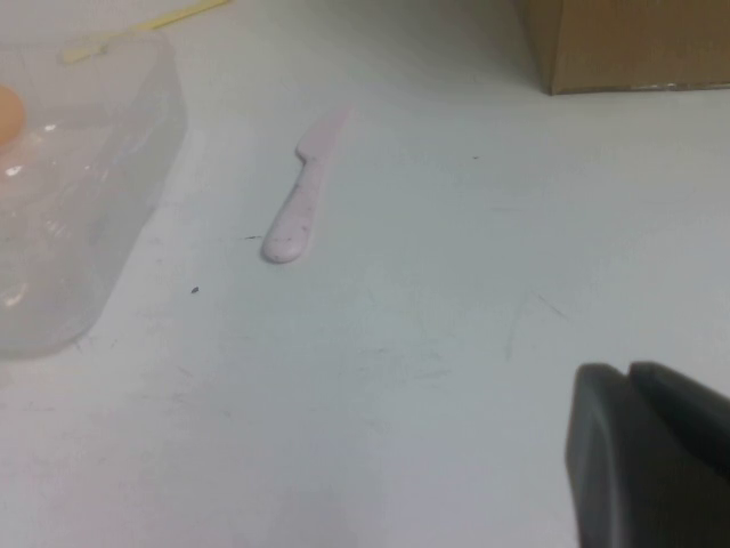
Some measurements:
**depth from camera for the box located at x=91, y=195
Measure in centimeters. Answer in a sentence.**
In this image, the depth of the box located at x=91, y=195 is roughly 33.9 cm.

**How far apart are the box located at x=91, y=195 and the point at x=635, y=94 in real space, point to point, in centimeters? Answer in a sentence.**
The Euclidean distance from the box located at x=91, y=195 to the point at x=635, y=94 measures 33.3 cm.

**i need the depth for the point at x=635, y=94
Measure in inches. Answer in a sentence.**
Looking through the camera, the point at x=635, y=94 is about 17.4 in away.

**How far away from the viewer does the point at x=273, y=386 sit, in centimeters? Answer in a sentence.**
Relative to the camera, the point at x=273, y=386 sits at a depth of 29.1 cm.

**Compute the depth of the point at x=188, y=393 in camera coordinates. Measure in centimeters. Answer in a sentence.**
The distance between the lens and the point at x=188, y=393 is 29.3 cm.

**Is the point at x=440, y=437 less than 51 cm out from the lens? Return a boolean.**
true

